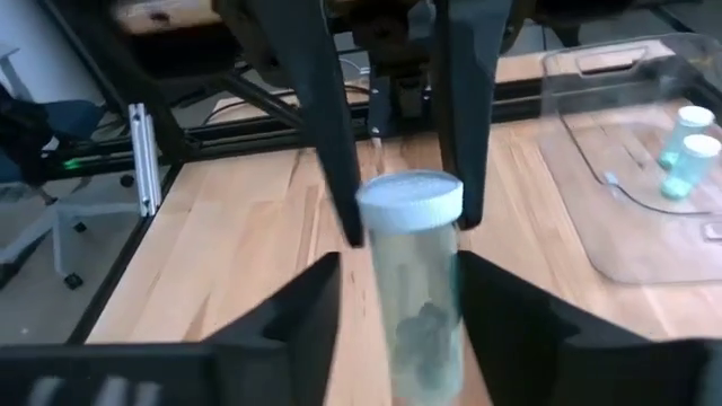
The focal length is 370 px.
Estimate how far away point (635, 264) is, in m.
0.329
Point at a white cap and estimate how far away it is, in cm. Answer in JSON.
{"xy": [410, 201], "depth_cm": 9.0}
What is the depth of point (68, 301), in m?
1.426
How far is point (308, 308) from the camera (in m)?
0.069
